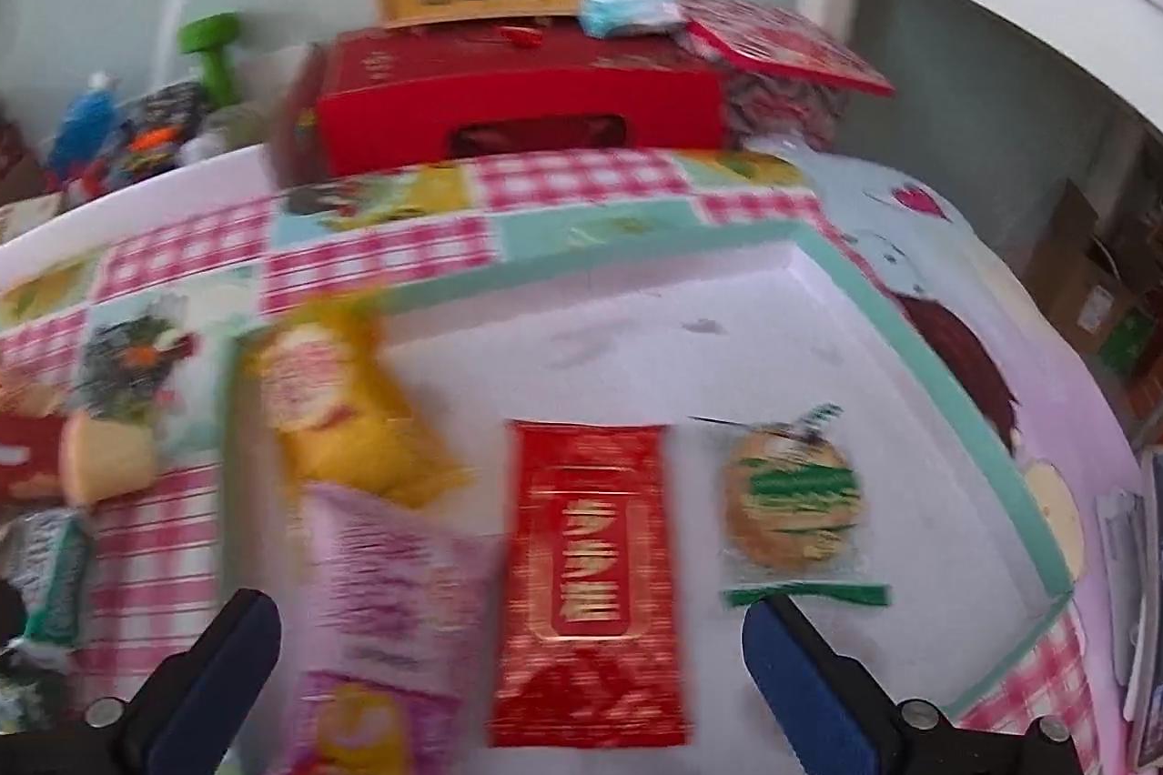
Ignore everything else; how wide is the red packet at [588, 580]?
5.5 cm.
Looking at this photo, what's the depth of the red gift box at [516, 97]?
38.2 cm.
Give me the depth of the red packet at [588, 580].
17.1 cm.
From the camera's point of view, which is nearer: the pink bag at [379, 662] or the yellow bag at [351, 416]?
The pink bag.
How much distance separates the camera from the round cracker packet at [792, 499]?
17.1 cm.
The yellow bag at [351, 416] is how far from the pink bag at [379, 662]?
7.8 cm.
